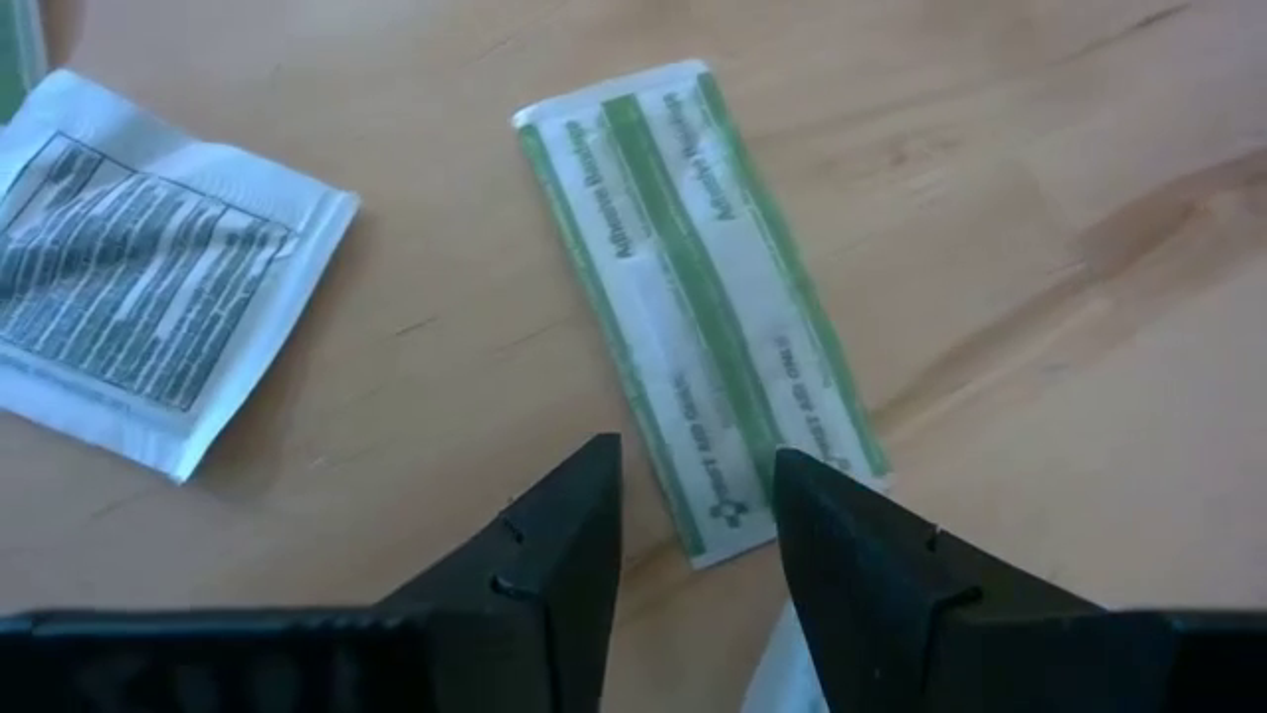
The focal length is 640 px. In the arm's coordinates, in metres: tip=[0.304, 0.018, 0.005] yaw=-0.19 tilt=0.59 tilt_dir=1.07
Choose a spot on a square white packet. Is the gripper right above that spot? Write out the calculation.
Square white packet: pixel (153, 266)
Where the gripper would land: (693, 474)
Gap right in the image ~ -0.092 m
Gap up in the image ~ 0.033 m
Image right, in the arm's axes = (cos(yaw), sin(yaw)) = (cos(-0.19), sin(-0.19)) = (0.982, -0.189)
Image up, in the arm's axes = (-sin(yaw), cos(yaw)) = (0.189, 0.982)
Move = gap right * image right + gap up * image up = -0.092 * (0.982, -0.189) + 0.033 * (0.189, 0.982) = (-0.084, 0.050) m
Goal = tip + move = (0.304, 0.018) + (-0.084, 0.050) = (0.220, 0.068) m
Distance to move = sqrt((-0.084)**2 + 0.050**2) = 0.098 m
Lined up (within 0.02 m)? 0.098 >= 0.02, so no
